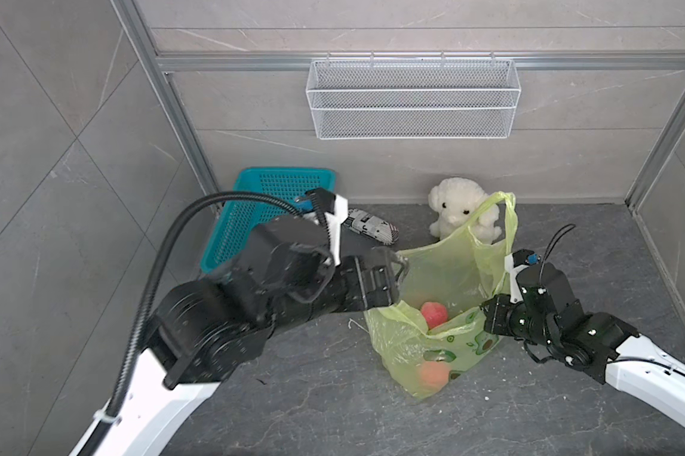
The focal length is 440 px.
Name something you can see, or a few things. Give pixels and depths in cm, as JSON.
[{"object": "white wire mesh shelf", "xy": [482, 103], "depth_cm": 90.0}]
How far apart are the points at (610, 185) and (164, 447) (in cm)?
121.2
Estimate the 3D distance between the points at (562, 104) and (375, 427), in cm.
83.3
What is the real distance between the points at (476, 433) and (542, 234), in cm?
55.8
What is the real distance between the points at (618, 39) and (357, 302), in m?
0.821
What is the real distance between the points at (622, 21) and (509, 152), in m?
0.377
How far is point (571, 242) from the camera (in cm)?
114.7
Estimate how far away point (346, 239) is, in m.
1.146
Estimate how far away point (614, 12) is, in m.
0.871
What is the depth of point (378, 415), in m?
0.862
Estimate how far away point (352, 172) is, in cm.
120.2
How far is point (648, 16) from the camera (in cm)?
87.1
